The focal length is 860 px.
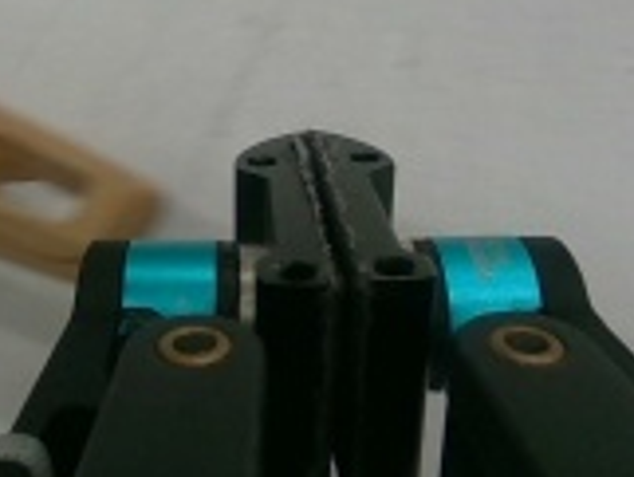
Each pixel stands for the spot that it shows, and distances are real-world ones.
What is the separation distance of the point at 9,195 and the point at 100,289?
0.198ft

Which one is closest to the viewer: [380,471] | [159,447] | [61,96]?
[159,447]

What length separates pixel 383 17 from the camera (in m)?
0.149

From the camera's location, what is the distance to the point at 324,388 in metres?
0.077

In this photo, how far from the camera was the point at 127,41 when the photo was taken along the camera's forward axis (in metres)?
0.148

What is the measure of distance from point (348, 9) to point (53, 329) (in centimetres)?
7.4

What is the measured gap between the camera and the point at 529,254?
0.084 metres

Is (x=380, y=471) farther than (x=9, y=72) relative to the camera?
No

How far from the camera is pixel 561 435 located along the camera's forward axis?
0.060 metres

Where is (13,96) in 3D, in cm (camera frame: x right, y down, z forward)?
(-5.3, -2.5, 14.4)

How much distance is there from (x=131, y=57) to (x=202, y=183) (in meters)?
0.029

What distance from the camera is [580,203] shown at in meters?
0.134

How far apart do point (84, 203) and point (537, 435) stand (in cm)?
8.4

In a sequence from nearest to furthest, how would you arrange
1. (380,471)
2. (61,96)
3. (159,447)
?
(159,447) < (380,471) < (61,96)

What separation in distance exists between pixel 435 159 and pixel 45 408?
8.4 cm

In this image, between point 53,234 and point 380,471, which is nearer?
point 380,471

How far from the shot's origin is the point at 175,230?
0.433 ft

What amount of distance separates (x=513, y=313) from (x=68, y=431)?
0.124ft

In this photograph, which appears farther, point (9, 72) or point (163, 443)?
point (9, 72)

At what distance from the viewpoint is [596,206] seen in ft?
0.439

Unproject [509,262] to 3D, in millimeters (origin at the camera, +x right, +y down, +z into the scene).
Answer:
(18, 2, 83)

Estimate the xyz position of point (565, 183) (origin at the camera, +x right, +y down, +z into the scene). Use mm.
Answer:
(37, -9, 135)

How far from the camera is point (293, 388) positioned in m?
0.077
